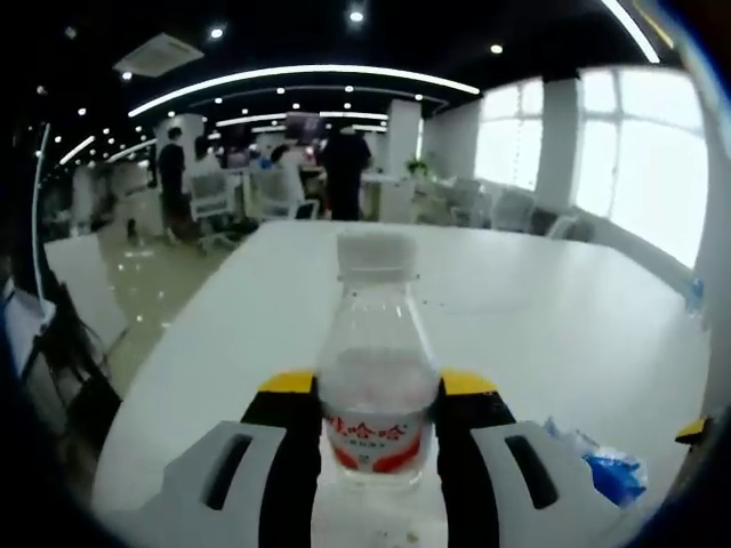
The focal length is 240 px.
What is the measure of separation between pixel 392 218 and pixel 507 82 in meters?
3.142

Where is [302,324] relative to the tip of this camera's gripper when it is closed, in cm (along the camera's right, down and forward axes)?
(-11.6, 4.2, 25.1)

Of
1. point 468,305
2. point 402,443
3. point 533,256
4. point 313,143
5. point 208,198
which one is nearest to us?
point 402,443

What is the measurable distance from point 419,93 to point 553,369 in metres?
5.653

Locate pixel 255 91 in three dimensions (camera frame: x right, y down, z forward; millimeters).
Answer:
(-2492, -3665, 3592)

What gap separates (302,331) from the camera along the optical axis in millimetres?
359

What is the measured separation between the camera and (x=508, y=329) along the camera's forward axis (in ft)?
1.280

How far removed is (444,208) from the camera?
2.860m

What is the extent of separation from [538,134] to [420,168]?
1828 millimetres

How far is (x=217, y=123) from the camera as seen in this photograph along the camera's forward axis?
403.6 centimetres

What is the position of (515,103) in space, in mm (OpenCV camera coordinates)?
(2189, -2564, 2647)

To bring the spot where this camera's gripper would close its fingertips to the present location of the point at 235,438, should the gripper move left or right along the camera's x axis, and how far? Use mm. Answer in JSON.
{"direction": "left", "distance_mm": 41}

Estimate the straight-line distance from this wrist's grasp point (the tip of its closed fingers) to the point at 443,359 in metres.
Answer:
0.241

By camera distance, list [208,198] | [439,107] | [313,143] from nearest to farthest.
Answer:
[208,198]
[313,143]
[439,107]

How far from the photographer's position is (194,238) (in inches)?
97.89

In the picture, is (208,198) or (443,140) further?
(443,140)

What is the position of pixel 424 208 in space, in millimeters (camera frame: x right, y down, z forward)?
(672, -815, 3201)

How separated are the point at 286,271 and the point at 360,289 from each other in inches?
19.13

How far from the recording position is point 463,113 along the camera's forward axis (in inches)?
165.71

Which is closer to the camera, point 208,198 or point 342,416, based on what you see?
point 342,416

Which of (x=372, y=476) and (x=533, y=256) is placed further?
(x=533, y=256)

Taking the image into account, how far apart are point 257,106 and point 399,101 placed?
3.322m

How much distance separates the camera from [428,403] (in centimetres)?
7.9

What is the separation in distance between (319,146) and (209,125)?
3.736m

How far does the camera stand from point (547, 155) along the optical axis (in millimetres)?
2286

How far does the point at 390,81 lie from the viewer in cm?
394.0

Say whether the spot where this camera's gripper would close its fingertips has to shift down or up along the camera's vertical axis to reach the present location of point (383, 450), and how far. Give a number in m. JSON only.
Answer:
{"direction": "down", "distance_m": 0.025}
